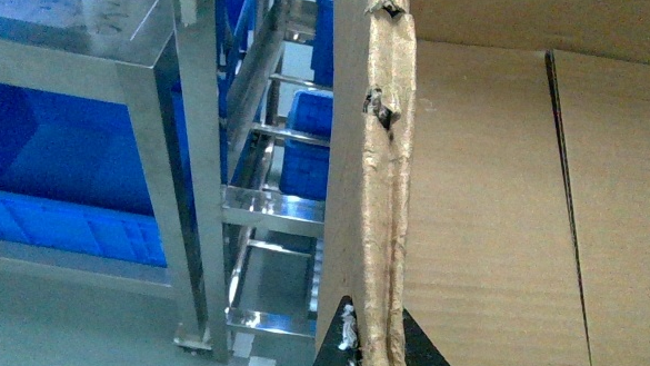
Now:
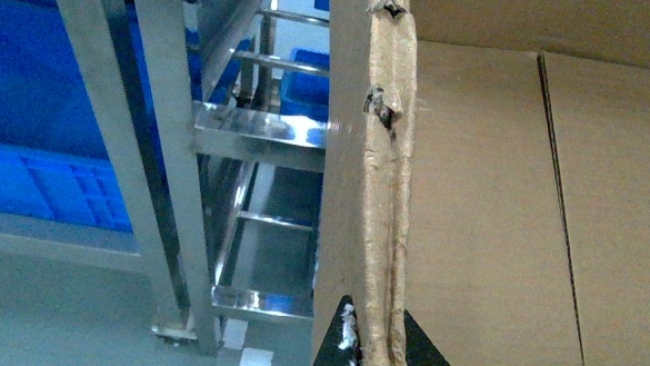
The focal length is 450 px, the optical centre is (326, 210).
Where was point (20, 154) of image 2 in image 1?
[83, 210]
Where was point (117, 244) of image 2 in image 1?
[152, 276]
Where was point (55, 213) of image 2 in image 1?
[103, 251]
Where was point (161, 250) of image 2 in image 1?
[188, 283]
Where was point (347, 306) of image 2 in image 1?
on the gripper
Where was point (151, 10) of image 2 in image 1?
[197, 140]
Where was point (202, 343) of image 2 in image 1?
[216, 351]
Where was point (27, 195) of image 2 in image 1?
[82, 237]
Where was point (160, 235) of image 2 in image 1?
[188, 272]
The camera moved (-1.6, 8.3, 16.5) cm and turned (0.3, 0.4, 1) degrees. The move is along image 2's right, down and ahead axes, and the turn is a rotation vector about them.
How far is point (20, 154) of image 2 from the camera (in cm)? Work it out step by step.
Same point in image 1: (83, 210)
Lens distortion: small
Corrected for the turn = (83, 210) rotated by (-0.3, -0.4, -1) degrees = (79, 217)
Shift in y = 217 − 154 = 63 px
Pixels from centre = 217 − 210 = 7 px
Depth = (focal length × move down − pixels from centre × move ahead) ÷ shift = (450 × 8.3 − 7 × 16.5) ÷ 63 = (3735 − 115.5) ÷ 63 = 3619.5 ÷ 63 = 57.5 cm
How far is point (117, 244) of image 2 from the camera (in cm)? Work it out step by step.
Same point in image 1: (152, 276)
Lens distortion: small
Corrected for the turn = (152, 276) rotated by (-0.3, -0.4, -1) degrees = (149, 282)
Shift in y = 282 − 244 = 38 px
Pixels from centre = 282 − 210 = 72 px
Depth = (focal length × move down − pixels from centre × move ahead) ÷ shift = (450 × 8.3 − 72 × 16.5) ÷ 38 = (3735 − 1188) ÷ 38 = 2547 ÷ 38 = 67.0 cm
